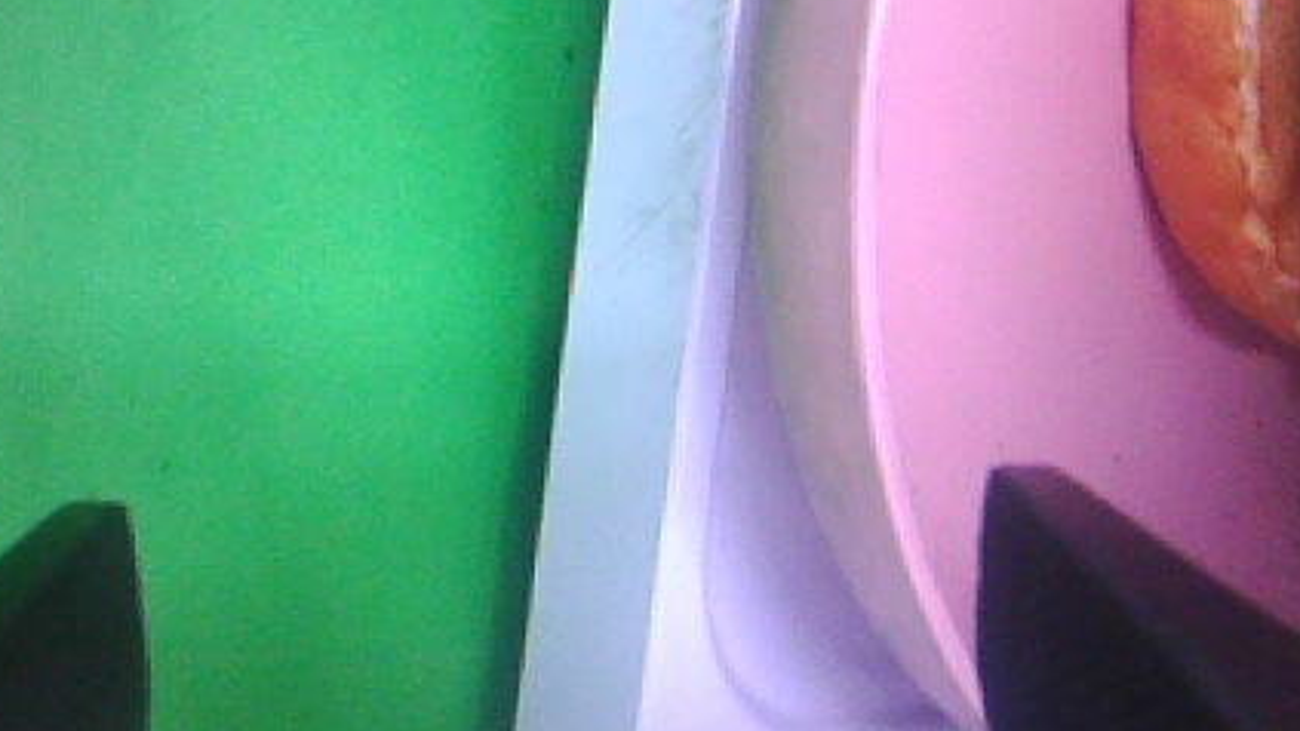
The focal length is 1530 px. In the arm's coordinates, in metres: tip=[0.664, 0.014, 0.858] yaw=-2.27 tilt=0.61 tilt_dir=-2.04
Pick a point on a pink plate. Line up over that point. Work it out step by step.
Pink plate: pixel (984, 305)
Going straight down, the gripper lands at: (72, 261)
Offset right in the image ≈ 0.109 m
Offset up in the image ≈ -0.007 m
Image right, in the arm's axes = (cos(yaw), sin(yaw)) = (cos(-2.27), sin(-2.27)) = (-0.644, -0.765)
Image up, in the arm's axes = (-sin(yaw), cos(yaw)) = (0.765, -0.644)
Move = offset right · image right + offset up · image up = 0.109 · (-0.644, -0.765) + (-0.007) · (0.765, -0.644) = (-0.076, -0.079) m
Goal = tip + move = (0.664, 0.014) + (-0.076, -0.079) = (0.588, -0.065) m
Distance to move = √((-0.076)² + (-0.079)²) = 0.110 m
Lined up already (within 0.02 m)? 0.110 ≥ 0.02, so no
